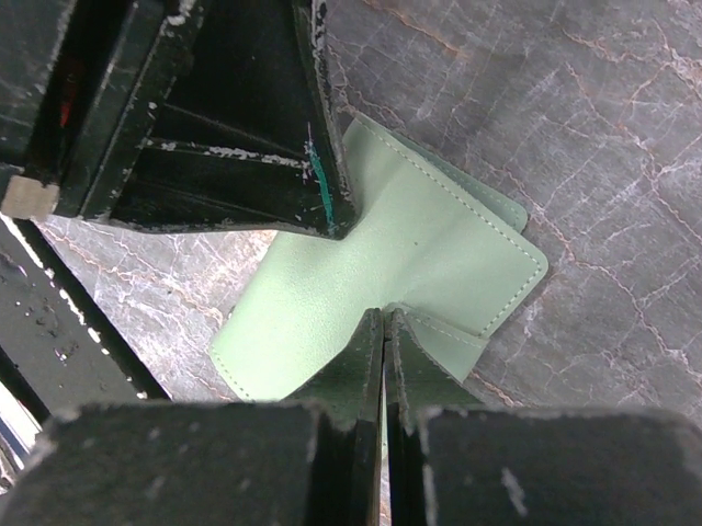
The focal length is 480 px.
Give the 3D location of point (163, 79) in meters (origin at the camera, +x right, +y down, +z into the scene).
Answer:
(-0.033, -0.032, 0.086)

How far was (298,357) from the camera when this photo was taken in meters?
0.175

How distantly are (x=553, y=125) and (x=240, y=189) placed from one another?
4.27 inches

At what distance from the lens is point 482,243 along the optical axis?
15.7 centimetres

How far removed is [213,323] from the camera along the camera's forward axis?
192mm

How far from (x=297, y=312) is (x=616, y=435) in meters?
0.146

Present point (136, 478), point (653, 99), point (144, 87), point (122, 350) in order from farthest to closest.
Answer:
point (122, 350) → point (653, 99) → point (144, 87) → point (136, 478)

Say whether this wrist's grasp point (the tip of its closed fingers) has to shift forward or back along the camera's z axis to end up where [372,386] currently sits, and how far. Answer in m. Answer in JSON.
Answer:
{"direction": "back", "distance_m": 0.061}

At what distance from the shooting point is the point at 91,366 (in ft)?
0.673

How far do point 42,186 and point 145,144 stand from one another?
19 millimetres

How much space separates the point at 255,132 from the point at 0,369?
0.580 ft

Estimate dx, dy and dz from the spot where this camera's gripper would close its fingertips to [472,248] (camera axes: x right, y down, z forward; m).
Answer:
(0.030, -0.022, 0.008)

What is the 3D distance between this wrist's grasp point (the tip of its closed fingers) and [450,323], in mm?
27

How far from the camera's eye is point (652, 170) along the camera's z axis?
15.4 cm

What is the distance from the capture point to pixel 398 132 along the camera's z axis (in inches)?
6.81

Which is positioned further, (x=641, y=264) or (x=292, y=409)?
(x=641, y=264)

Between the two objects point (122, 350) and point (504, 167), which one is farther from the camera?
point (122, 350)

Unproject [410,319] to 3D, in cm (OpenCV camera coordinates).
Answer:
(2.1, 1.9, 16.1)

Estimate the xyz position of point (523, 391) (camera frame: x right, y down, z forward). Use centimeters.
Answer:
(6.2, 4.6, 16.6)

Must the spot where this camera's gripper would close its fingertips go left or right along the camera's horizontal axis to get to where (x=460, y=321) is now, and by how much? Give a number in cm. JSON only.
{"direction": "right", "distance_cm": 2.7}

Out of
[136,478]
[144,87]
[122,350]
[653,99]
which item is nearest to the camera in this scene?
[136,478]

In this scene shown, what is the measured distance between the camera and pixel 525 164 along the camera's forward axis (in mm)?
163

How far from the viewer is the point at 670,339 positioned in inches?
6.07

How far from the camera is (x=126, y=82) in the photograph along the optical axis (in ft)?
0.276

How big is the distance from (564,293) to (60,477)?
160 millimetres

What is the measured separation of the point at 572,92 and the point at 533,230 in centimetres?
5.0

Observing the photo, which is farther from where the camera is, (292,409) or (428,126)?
(428,126)
